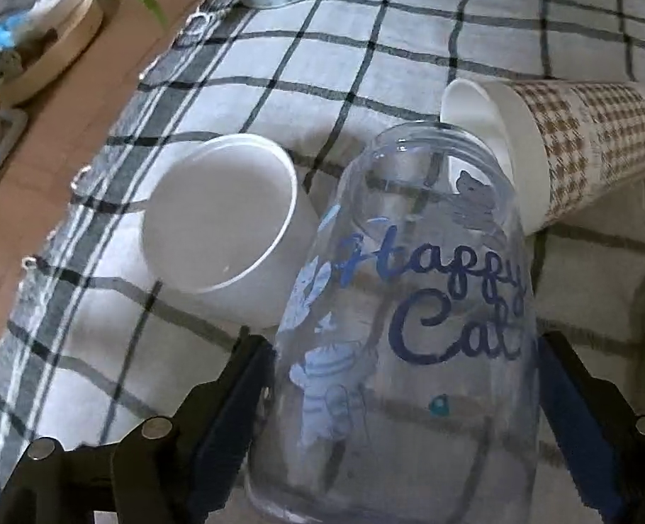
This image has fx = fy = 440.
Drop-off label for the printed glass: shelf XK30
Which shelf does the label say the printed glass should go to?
The label says it should go to shelf XK30.

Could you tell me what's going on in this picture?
A clear glass with cat drawings and blue lettering sits between two dark gripper fingers, with a plain white cup and a checked cup on its side nearby on a plaid cloth.

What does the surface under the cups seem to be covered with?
Woven fabric

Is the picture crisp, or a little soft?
It's a little soft and grainy, though the main objects are still easy to make out.

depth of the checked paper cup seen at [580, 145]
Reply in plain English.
That's 140 mm.

